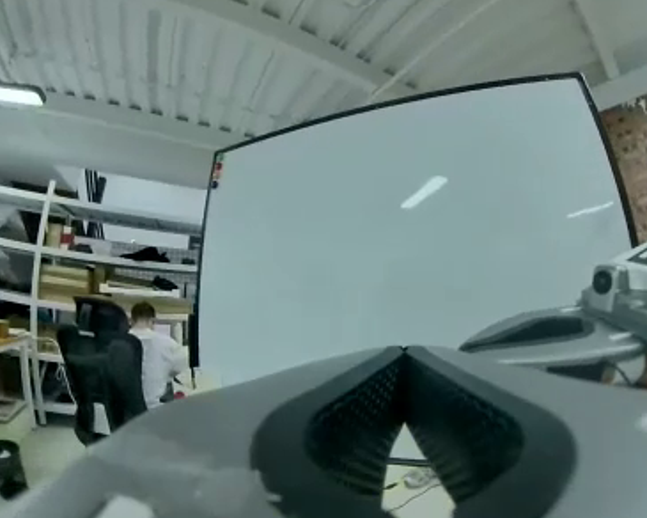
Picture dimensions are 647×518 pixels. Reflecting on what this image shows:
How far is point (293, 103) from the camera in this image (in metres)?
2.142

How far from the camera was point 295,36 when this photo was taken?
1.348 m

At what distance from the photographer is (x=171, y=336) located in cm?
210.8

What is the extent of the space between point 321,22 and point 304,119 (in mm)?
1082

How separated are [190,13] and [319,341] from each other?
5.755 feet

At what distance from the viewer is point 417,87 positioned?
5.914 feet

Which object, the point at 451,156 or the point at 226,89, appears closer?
the point at 451,156

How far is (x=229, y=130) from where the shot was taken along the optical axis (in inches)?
101.85

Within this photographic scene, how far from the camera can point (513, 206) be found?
43.5 cm

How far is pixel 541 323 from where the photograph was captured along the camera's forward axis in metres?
0.154

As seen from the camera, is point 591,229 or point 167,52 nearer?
point 591,229

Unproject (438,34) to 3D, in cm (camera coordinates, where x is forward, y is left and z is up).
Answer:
(125.1, -68.4, 145.7)

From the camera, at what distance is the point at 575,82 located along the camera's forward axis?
1.151ft

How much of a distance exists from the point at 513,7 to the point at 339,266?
1872 millimetres

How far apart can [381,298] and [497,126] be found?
1.510 feet

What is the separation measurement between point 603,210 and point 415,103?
49.4 centimetres

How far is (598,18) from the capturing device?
618mm

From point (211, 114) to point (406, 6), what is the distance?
6.440 ft

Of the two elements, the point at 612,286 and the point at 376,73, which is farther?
the point at 376,73

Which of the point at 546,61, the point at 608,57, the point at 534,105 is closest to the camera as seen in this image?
the point at 534,105

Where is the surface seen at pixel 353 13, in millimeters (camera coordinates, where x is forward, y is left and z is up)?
(1206, -100, 1459)

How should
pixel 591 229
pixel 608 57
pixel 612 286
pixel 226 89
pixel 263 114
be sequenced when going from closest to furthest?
1. pixel 612 286
2. pixel 591 229
3. pixel 608 57
4. pixel 226 89
5. pixel 263 114

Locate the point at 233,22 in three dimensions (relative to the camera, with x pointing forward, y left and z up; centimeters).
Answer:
(118.3, 59.6, 128.5)
